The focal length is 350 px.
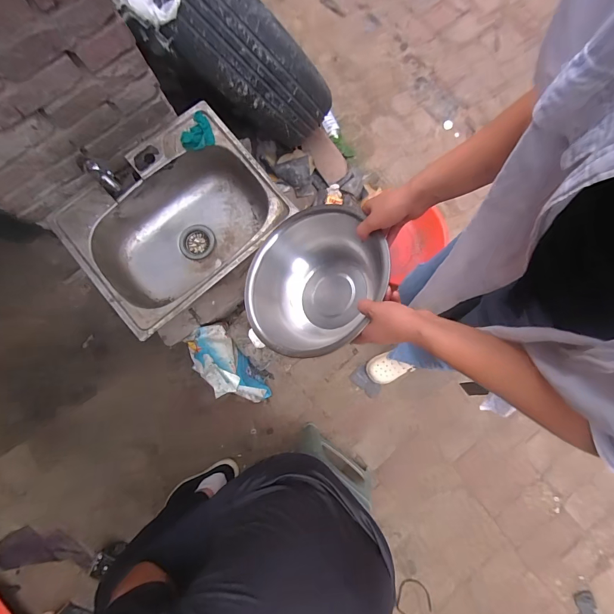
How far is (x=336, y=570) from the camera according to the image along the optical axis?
652 mm

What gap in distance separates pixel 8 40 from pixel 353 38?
4.467ft

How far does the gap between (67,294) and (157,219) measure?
0.555 meters

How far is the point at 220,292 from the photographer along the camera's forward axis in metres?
1.092

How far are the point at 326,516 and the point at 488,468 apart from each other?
87.1 centimetres

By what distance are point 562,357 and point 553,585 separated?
143.7cm

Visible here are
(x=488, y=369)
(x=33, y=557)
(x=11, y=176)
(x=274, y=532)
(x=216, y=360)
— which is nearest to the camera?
(x=488, y=369)

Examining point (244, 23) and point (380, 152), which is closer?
point (244, 23)

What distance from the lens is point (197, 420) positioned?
1.311 meters

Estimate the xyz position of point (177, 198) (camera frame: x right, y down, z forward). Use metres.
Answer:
(-0.390, -0.327, 1.049)

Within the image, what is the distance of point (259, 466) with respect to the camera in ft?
2.707

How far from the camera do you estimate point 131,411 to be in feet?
4.233

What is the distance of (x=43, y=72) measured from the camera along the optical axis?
0.658 m

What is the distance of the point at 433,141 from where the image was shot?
4.787ft

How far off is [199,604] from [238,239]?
83.9 centimetres

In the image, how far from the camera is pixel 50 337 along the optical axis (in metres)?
1.295

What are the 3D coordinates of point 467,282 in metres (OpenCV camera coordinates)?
(0.214, -0.033, 0.462)

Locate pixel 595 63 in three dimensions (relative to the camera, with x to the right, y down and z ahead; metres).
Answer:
(0.187, -0.158, 0.225)

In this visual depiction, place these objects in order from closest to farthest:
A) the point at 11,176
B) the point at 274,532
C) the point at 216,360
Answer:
1. the point at 274,532
2. the point at 11,176
3. the point at 216,360

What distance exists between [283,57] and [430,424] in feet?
4.195

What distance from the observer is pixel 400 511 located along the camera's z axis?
1.274 metres

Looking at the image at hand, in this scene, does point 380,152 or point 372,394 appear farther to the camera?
point 380,152

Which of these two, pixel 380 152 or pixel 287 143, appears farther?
pixel 380 152
